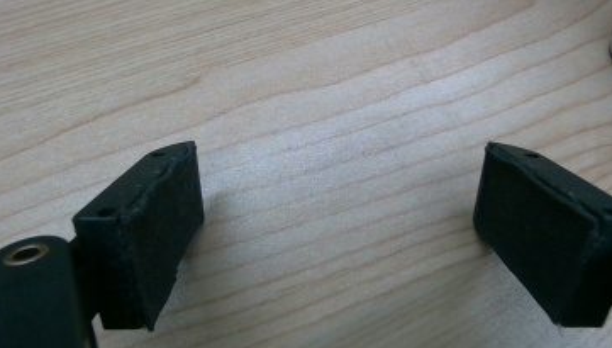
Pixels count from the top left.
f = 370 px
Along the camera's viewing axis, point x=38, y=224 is 10 cm out.
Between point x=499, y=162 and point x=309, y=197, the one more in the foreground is point x=499, y=162.
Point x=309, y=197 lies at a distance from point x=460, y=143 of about 5 cm.
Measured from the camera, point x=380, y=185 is 10 cm away.
